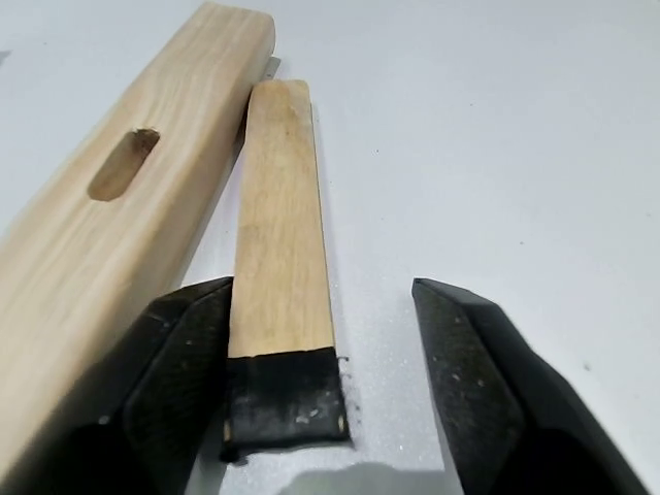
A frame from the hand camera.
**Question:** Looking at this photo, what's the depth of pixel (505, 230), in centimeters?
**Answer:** 11.8

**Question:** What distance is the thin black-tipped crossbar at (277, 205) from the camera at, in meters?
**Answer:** 0.103

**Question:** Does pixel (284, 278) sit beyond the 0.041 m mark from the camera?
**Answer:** yes

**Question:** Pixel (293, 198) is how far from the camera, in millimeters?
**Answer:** 105

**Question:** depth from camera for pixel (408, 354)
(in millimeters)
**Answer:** 95

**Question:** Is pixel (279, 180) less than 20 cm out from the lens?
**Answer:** yes

